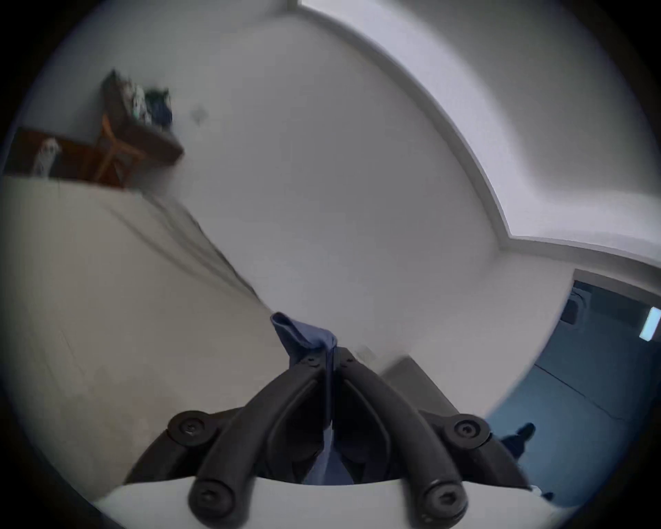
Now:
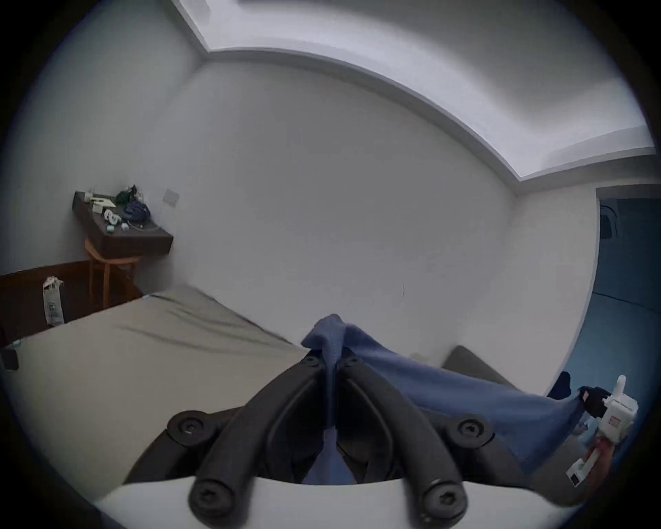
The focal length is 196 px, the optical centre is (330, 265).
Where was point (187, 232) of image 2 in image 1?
[198, 154]
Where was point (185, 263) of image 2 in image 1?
[185, 182]
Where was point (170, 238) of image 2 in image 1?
[181, 151]
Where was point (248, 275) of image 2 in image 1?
[242, 215]
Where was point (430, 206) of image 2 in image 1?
[426, 223]
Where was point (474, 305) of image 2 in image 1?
[430, 324]
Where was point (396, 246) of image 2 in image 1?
[384, 243]
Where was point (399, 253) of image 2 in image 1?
[384, 251]
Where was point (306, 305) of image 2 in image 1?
[285, 264]
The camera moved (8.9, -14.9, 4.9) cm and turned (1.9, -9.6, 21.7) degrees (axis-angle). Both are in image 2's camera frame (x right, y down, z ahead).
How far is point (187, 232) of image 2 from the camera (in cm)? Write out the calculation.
Same point in image 1: (198, 154)
Lens distortion: too large to triangulate
Depth ≈ 114.1 cm
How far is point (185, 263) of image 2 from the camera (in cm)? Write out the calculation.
Same point in image 1: (185, 182)
Lens distortion: too large to triangulate
Depth ≈ 116.3 cm
